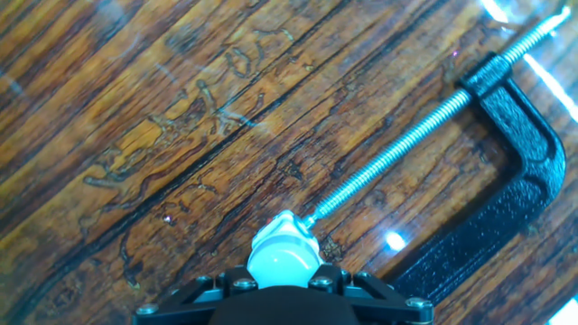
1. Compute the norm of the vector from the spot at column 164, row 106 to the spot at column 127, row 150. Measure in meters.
0.049 meters
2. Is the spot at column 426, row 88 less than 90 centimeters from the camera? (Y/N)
Y
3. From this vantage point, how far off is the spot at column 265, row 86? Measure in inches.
13.7 inches
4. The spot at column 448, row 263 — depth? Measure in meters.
0.348 meters
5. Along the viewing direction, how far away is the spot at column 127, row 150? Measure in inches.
13.7 inches
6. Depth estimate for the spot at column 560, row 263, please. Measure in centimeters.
36.1 centimeters
